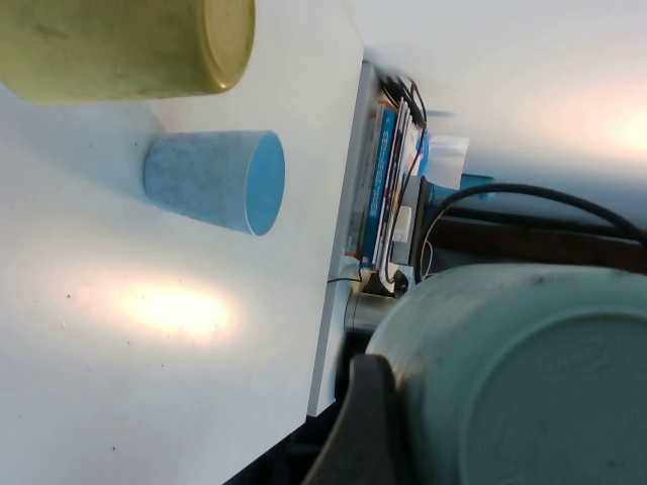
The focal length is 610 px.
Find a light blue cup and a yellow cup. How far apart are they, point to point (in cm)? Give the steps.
Light blue cup: pixel (220, 179), depth ≈ 42.1 cm
Yellow cup: pixel (68, 51), depth ≈ 23.2 cm
Difference in the image plane ≈ 3.7 cm
Depth difference = 42.1 - 23.2 = 18.9 cm
Straight-line distance = sqrt(difference in the image plane^2 + depth difference^2) = sqrt(3.7^2 + 18.9^2) = 19.3 cm
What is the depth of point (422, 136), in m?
1.263
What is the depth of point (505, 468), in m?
0.090
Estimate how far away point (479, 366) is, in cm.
9.2
